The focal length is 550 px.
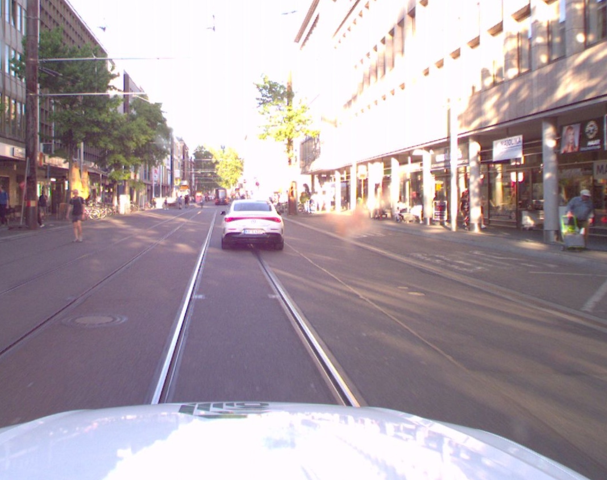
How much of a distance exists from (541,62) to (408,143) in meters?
12.0

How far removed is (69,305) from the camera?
7.79 metres

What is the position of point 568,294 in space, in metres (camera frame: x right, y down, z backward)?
(4.15, 0.81, -9.82)

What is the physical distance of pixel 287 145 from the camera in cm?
4527

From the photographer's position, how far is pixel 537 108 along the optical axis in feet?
59.7

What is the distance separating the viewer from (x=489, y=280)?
11.4m

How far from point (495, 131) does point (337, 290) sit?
1513 centimetres

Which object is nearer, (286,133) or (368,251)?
(368,251)

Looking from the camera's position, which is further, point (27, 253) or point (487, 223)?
point (487, 223)

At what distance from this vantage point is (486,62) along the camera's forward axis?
2131cm

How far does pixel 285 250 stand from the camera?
16.0 meters

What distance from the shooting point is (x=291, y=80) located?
42764 millimetres

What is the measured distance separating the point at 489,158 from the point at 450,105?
294 centimetres

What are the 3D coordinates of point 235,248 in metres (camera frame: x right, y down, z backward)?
(-2.10, 0.23, -16.16)

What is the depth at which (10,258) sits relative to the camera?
504 inches

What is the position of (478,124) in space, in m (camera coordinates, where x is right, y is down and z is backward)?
(6.44, -4.43, -22.06)

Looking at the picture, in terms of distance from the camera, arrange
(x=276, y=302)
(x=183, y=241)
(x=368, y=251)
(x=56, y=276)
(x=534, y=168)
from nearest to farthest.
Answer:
1. (x=276, y=302)
2. (x=56, y=276)
3. (x=368, y=251)
4. (x=183, y=241)
5. (x=534, y=168)

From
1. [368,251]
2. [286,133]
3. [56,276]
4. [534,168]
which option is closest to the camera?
[56,276]

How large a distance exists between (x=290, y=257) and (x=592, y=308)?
7.01 metres

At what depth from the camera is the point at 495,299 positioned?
9.35 metres

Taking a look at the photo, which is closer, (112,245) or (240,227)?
(240,227)

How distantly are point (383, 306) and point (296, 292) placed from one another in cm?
147

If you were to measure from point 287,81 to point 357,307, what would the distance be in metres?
42.3
